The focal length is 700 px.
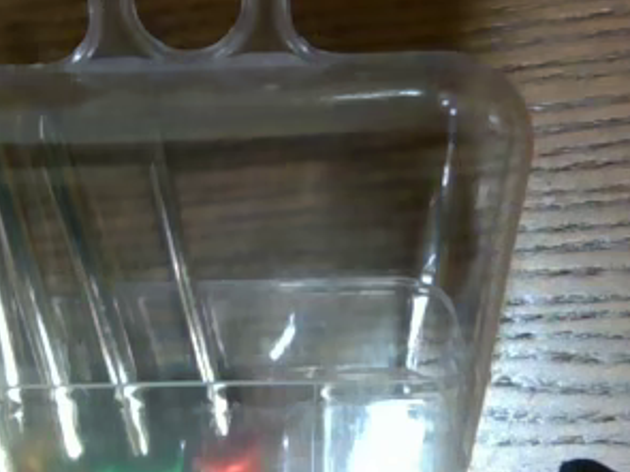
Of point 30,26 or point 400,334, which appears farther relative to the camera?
point 400,334

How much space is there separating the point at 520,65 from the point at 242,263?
4.4cm

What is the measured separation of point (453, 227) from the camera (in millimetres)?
100

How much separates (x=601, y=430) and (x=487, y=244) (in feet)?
0.144

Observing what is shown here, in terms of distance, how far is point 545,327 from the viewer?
0.112 meters

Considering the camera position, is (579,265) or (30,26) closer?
(30,26)

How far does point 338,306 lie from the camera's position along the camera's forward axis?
10.1cm

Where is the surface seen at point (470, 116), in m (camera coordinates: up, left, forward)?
(0.015, -0.019, 0.093)

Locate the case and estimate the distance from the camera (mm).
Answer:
[199,225], 93 mm

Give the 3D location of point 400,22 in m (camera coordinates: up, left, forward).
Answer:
(0.026, -0.010, 0.088)

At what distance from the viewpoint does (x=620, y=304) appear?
0.112m

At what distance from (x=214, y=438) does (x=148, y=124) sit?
4.6 centimetres

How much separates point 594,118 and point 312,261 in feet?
0.136

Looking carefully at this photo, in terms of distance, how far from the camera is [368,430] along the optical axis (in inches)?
4.14

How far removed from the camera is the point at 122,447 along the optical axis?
0.316 ft

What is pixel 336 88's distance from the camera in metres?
0.085

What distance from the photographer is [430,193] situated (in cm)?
9.7
